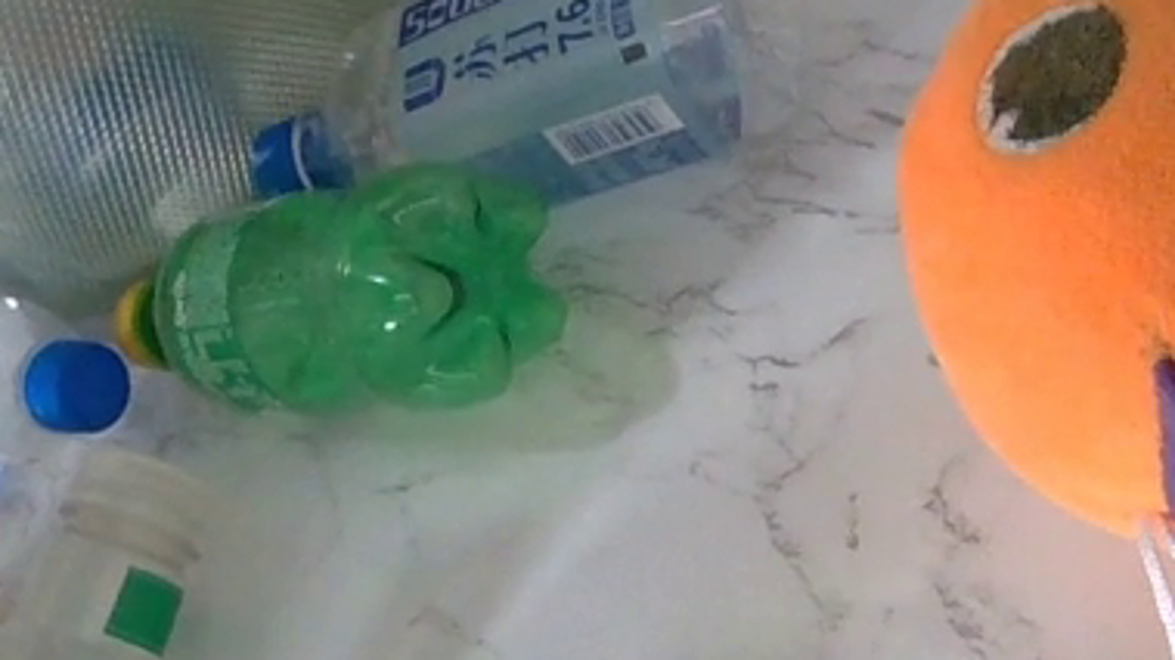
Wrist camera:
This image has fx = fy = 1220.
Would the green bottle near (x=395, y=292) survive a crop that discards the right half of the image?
yes
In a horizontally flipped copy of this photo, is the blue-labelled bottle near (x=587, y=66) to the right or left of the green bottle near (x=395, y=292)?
left
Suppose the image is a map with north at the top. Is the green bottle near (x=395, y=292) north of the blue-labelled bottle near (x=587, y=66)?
no
